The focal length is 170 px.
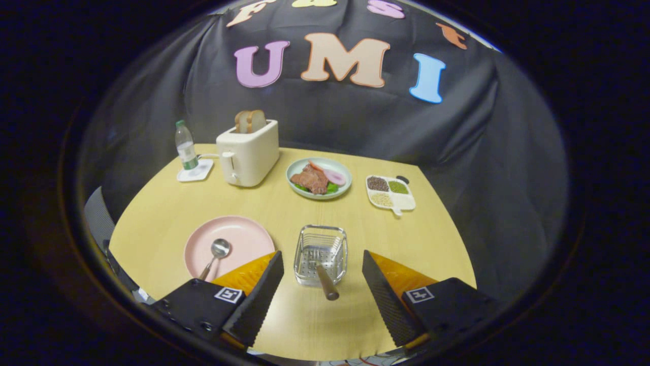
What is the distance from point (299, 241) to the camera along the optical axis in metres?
0.255

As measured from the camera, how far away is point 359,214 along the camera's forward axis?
427mm

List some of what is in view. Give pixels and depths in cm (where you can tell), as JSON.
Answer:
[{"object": "wooden handle", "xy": [327, 283], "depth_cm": 15.6}, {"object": "metal spoon", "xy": [218, 252], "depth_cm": 26.2}, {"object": "wire cutlery holder", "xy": [321, 252]}, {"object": "white toaster", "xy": [249, 152], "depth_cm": 38.0}, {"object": "pink plate", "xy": [243, 238], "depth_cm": 31.3}, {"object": "water bottle", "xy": [186, 146]}]

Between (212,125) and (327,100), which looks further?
(212,125)

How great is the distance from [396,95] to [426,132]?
23.9cm

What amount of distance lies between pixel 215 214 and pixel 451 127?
38.90 inches

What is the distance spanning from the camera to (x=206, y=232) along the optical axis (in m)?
0.291

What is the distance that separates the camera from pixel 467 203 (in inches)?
27.49

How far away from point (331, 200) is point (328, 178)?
81 millimetres

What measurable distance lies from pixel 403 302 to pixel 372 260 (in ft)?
0.211

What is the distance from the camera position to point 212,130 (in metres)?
0.691

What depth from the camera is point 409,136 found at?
0.667m

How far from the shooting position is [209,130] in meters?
0.688

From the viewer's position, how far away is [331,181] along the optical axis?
1.601 ft

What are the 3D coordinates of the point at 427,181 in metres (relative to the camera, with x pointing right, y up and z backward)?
(0.424, 0.043, -0.624)

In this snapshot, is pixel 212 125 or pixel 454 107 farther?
pixel 212 125

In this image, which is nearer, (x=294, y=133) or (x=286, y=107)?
(x=286, y=107)

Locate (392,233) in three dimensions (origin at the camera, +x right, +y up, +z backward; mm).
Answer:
(162, -125, -387)
